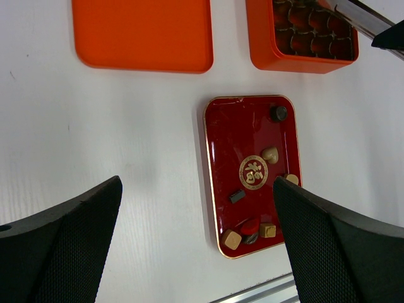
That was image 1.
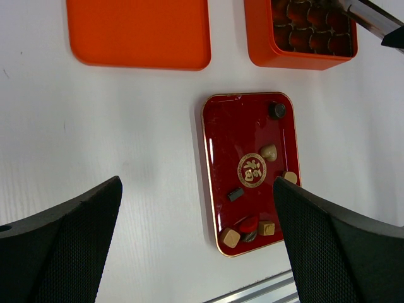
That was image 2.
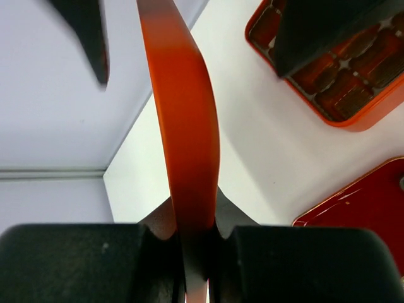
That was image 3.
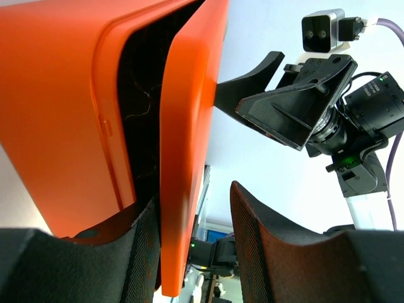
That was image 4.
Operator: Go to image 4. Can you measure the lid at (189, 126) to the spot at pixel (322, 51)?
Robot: 279 millimeters
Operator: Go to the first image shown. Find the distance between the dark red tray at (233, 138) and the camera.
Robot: 385 millimeters
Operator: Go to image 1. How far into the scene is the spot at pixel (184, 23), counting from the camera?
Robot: 358 millimeters
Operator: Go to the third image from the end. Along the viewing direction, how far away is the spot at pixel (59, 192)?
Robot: 293 millimeters
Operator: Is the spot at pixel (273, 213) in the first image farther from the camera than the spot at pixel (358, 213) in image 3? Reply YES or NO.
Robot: YES
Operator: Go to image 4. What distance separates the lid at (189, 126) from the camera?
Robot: 86 millimeters
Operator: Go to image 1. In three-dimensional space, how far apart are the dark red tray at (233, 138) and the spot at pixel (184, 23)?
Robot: 185 millimeters
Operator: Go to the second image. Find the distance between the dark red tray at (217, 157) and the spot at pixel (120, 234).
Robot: 171 millimeters
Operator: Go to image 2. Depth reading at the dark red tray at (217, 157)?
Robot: 372 millimeters
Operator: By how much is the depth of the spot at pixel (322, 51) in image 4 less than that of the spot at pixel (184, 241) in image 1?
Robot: 60 millimeters
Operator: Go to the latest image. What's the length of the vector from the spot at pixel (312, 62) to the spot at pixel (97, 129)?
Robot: 269 millimeters
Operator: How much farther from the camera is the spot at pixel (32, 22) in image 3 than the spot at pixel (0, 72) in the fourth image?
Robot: 312 millimeters
